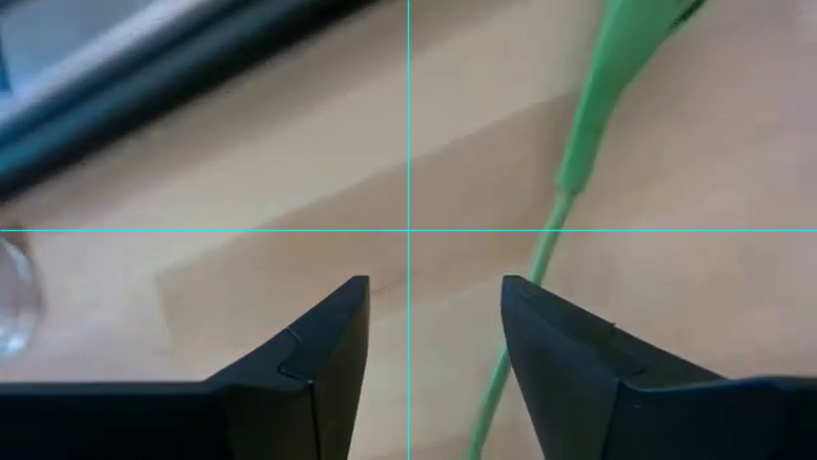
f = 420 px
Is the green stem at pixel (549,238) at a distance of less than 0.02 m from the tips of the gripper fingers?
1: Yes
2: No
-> 2
